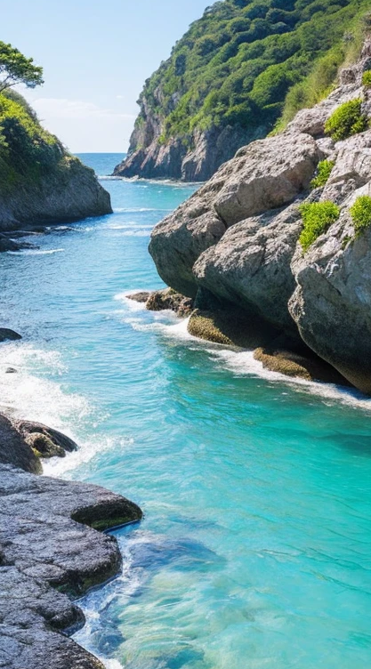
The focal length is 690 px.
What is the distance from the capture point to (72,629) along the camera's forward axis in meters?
8.03

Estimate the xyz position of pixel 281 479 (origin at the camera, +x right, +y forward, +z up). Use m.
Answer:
(1.76, 12.74, -2.65)

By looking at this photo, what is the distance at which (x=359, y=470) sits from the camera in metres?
13.0

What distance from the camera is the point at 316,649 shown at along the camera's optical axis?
822 centimetres

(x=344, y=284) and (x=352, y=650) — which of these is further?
(x=344, y=284)

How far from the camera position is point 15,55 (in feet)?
187

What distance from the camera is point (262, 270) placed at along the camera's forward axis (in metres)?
18.3

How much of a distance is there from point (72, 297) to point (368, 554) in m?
21.1

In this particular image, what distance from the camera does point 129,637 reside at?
322 inches

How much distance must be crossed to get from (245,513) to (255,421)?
403 cm

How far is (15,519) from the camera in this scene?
31.3ft

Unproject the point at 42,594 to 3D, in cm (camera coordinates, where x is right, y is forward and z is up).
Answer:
(-169, 806, -307)

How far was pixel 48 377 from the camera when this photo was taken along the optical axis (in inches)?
722

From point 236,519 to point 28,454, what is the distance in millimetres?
3791

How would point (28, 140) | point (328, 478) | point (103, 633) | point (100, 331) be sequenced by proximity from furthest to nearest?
point (28, 140), point (100, 331), point (328, 478), point (103, 633)

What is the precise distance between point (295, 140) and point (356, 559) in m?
13.0

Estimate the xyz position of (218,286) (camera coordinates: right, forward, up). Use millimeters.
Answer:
(958, 20305, 1415)

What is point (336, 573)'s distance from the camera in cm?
980

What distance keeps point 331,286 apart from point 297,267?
1.21 m

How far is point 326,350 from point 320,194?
421cm

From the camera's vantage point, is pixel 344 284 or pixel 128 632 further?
pixel 344 284

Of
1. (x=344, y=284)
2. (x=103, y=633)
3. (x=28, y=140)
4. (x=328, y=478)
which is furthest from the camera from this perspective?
(x=28, y=140)

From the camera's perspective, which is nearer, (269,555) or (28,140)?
(269,555)
